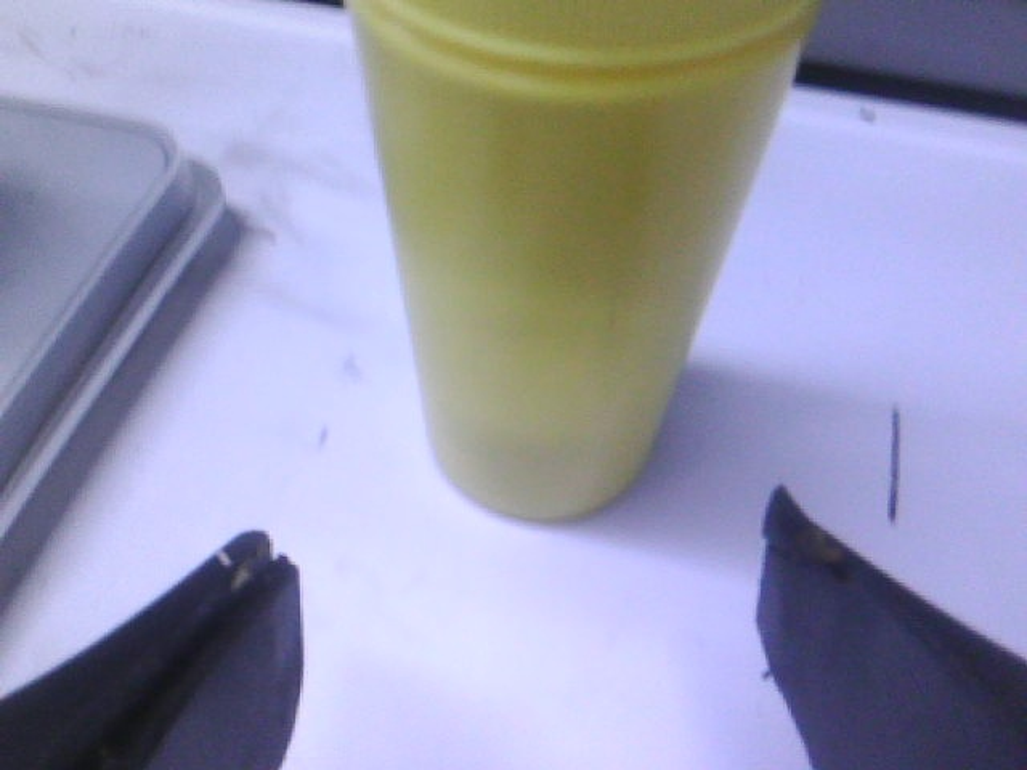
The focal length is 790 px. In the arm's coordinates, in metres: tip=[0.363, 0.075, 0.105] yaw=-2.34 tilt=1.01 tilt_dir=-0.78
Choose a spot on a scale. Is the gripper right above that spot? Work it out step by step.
Scale: at (108, 212)
Spot straight below the gripper: (527, 730)
Gap right in the picture ≈ -0.114 m
Gap up in the picture ≈ 0.126 m
Picture right, in the arm's axes = (cos(yaw), sin(yaw)) = (cos(-2.34), sin(-2.34)) = (-0.696, -0.718)
Picture up, in the arm's axes = (-sin(yaw), cos(yaw)) = (0.718, -0.696)
Move = gap right × picture right + gap up × picture up = -0.114 × (-0.696, -0.718) + 0.126 × (0.718, -0.696) = (0.170, -0.006) m
New position = tip + move = (0.363, 0.075) + (0.170, -0.006) = (0.533, 0.069) m
Length of the move = √(0.170² + (-0.006)²) = 0.170 m
Lined up (within 0.02 m)? 0.170 ≥ 0.02, so no
